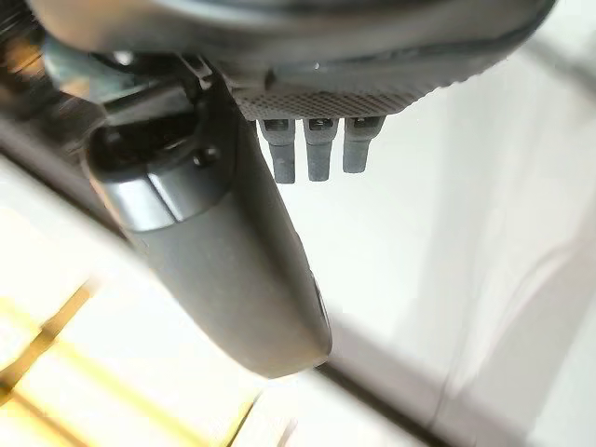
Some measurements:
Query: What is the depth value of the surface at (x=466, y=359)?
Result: ~37.2cm
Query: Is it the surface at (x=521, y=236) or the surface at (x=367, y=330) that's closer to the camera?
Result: the surface at (x=367, y=330)
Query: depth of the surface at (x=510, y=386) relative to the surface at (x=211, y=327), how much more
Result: ~29.8cm
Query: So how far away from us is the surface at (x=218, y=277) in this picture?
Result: ~6.0cm
